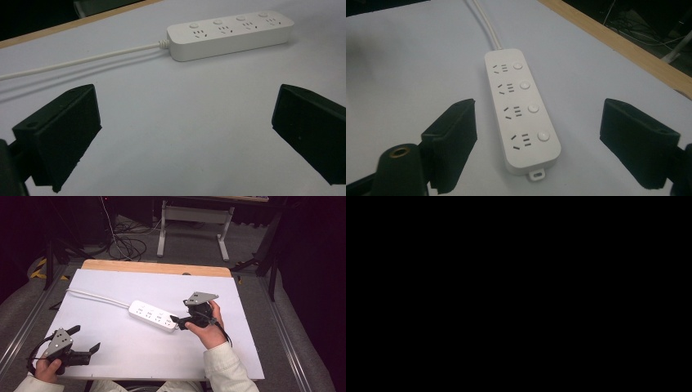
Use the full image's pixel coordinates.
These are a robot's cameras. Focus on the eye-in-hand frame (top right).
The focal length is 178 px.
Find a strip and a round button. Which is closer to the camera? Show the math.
Strip: at (521, 108), depth ≈ 24.1 cm
Round button: at (543, 135), depth ≈ 21.7 cm
Depths: 21.7 < 24.1
Closer to the camera: round button
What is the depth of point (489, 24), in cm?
39.6
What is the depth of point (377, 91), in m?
0.278
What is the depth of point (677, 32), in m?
1.492
